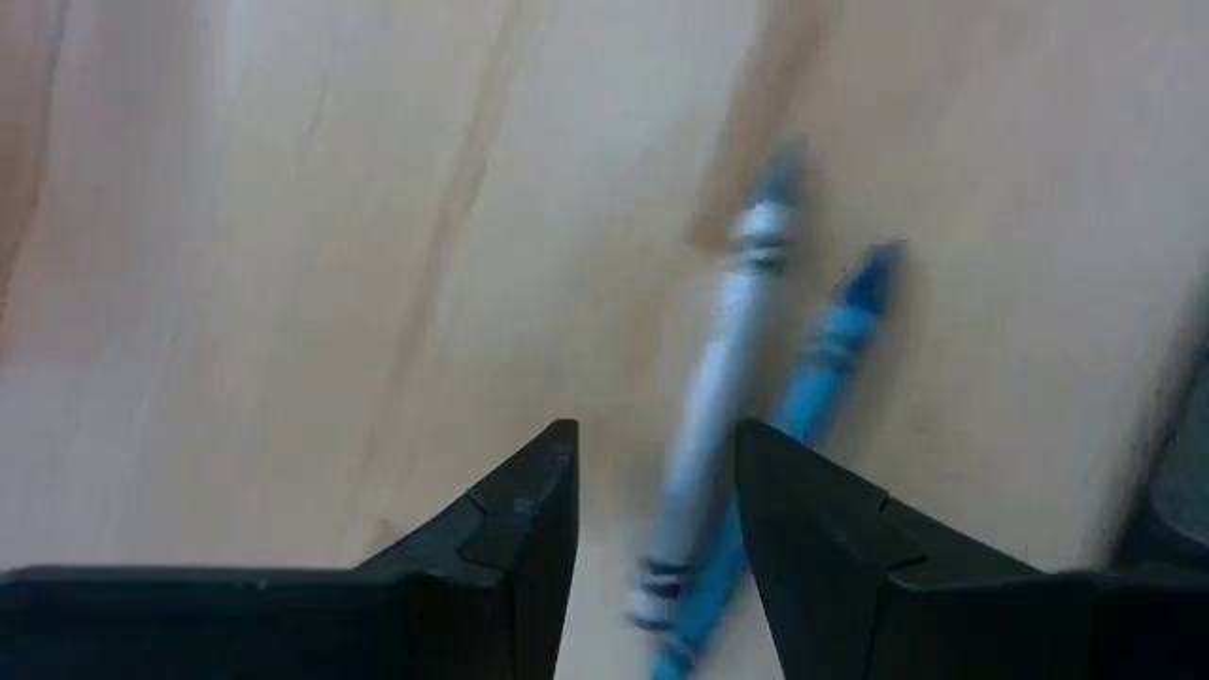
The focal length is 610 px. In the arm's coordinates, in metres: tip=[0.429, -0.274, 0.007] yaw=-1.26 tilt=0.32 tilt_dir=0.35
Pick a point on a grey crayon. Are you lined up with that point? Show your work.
Grey crayon: pixel (715, 407)
Where the gripper would land: (661, 441)
Offset right in the picture ~ 0.010 m
Offset up in the picture ~ 0.007 m
Picture right, in the arm's axes = (cos(yaw), sin(yaw)) = (cos(-1.26), sin(-1.26)) = (0.306, -0.952)
Picture up, in the arm's axes = (-sin(yaw), cos(yaw)) = (0.952, 0.306)
Move = offset right * picture right + offset up * picture up = 0.010 * (0.306, -0.952) + 0.007 * (0.952, 0.306) = (0.010, -0.007) m
Goal = tip + move = (0.429, -0.274) + (0.010, -0.007) = (0.439, -0.281) m
Length of the move = sqrt(0.010**2 + (-0.007)**2) = 0.012 m
Lined up (within 0.02 m)? 0.012 < 0.02, so yes
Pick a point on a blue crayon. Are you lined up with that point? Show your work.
Blue crayon: pixel (817, 388)
Where the gripper would land: (661, 441)
Offset right in the picture ~ 0.028 m
Offset up in the picture ~ 0.011 m
Picture right, in the arm's axes = (cos(yaw), sin(yaw)) = (cos(-1.26), sin(-1.26)) = (0.306, -0.952)
Picture up, in the arm's axes = (-sin(yaw), cos(yaw)) = (0.952, 0.306)
Move = offset right * picture right + offset up * picture up = 0.028 * (0.306, -0.952) + 0.011 * (0.952, 0.306) = (0.019, -0.023) m
Goal = tip + move = (0.429, -0.274) + (0.019, -0.023) = (0.448, -0.297) m
Length of the move = sqrt(0.019**2 + (-0.023)**2) = 0.030 m
Lined up (within 0.02 m)? 0.030 >= 0.02, so no
